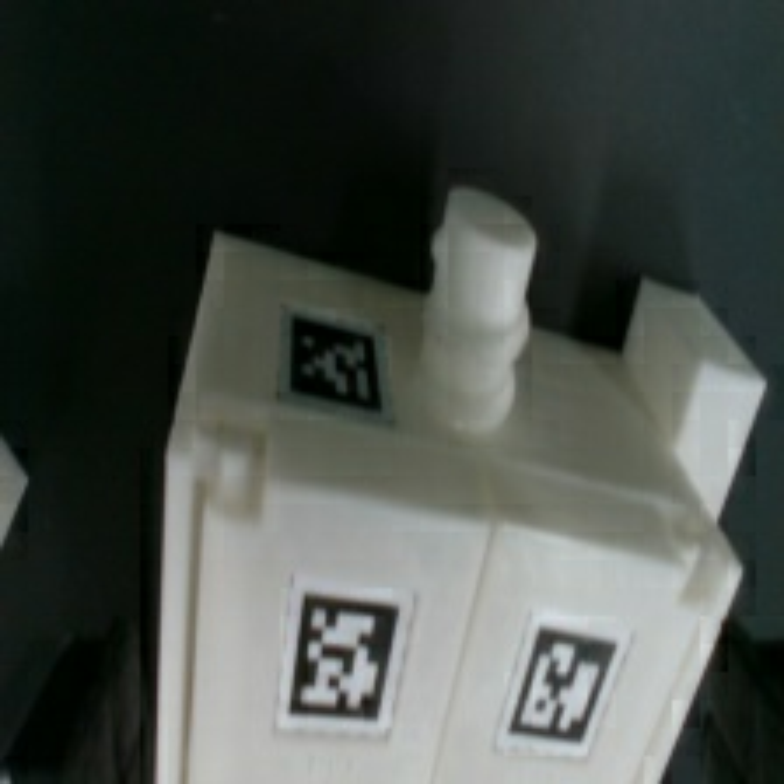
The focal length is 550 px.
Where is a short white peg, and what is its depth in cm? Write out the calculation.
Position in the image: (481, 299)
Edges: (429, 305), (530, 316)
Span in pixels = sqrt((530 - 429)**2 + (316 - 305)**2) = 102 px
Physical span ~ 2.3 cm
Depth = focal length * physical span / span in pixels = 550 * 2.3 / 102 = 12.4 cm
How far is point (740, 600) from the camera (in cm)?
21.1
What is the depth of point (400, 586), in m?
0.11
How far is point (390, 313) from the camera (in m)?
0.15
